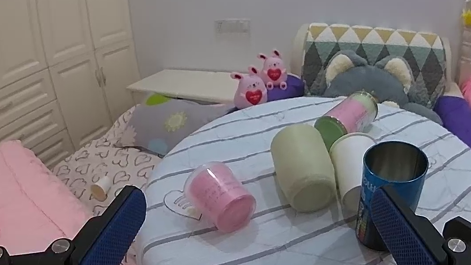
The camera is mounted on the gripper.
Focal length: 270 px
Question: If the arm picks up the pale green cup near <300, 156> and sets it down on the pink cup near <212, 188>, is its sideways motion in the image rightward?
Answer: No.

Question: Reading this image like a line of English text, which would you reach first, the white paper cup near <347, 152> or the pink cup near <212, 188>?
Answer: The pink cup.

